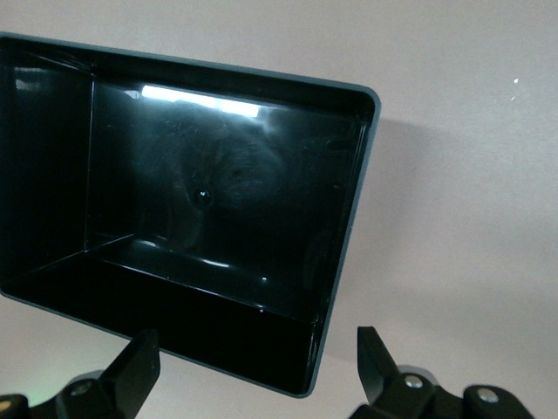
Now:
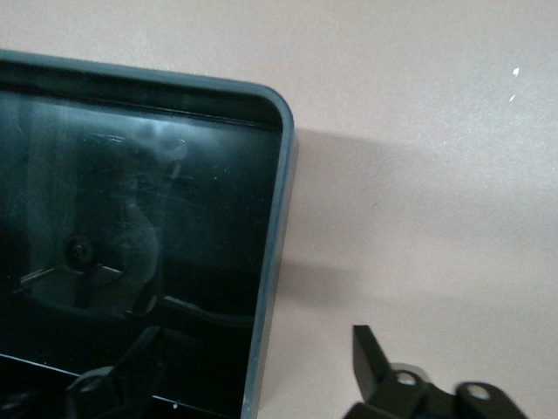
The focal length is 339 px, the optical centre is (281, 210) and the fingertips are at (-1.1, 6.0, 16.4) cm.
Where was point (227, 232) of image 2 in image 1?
[310, 185]
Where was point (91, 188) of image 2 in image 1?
[215, 152]
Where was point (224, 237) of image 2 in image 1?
[308, 189]
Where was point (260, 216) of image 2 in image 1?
[339, 179]
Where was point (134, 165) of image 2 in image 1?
[248, 137]
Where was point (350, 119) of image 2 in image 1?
[401, 110]
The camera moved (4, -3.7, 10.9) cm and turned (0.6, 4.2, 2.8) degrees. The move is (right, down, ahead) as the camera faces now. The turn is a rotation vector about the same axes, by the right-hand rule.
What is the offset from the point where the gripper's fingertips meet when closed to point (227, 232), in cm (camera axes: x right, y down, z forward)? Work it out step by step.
Match in image 1: (310, 185)
Lens distortion: small
Corrected for the turn = (310, 185) rotated by (-0.6, -4.2, -2.8) degrees = (284, 188)
Disparity in x = 284 - 227 = 57 px
Pixels from centre = 284 - 281 = 3 px
Depth = (focal length · move right - pixels from centre · move ahead) / disparity = (339 · 4 - 3 · 10.9) / 57 = (1356 - 32.7) / 57 = 1323.3 / 57 = 23.2 cm
Right of the camera = (x - centre x) · depth / focal length = (227 - 281) · 23.2 / 339 = -3.7 cm
Down from the camera = (y - centre y) · depth / focal length = (232 - 210) · 23.2 / 339 = 1.5 cm
Offset = (right, down, depth) - fingertips = (-3.7, 1.5, 23.2) - (-1.1, 6.0, 16.4) = (-2.6, -4.5, 6.8) cm
Would the fingertips close on that exact spot? no
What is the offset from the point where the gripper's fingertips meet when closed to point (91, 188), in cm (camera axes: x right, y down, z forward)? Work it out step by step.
Match in image 1: (215, 152)
Lens distortion: small
Corrected for the turn = (215, 152) rotated by (-0.6, -4.2, -2.8) degrees = (186, 159)
Disparity in x = 186 - 91 = 95 px
Pixels from centre = 186 - 281 = -95 px
Depth = (focal length · move right - pixels from centre · move ahead) / disparity = (339 · 4 - (-95) · 10.9) / 95 = (1356 - (-1035.5)) / 95 = 2391.5 / 95 = 25.2 cm
Right of the camera = (x - centre x) · depth / focal length = (91 - 281) · 25.2 / 339 = -14.1 cm
Down from the camera = (y - centre y) · depth / focal length = (188 - 210) · 25.2 / 339 = -1.6 cm
Offset = (right, down, depth) - fingertips = (-14.1, -1.6, 25.2) - (-1.1, 6.0, 16.4) = (-13.0, -7.6, 8.8) cm
Would the fingertips close on that exact spot? no
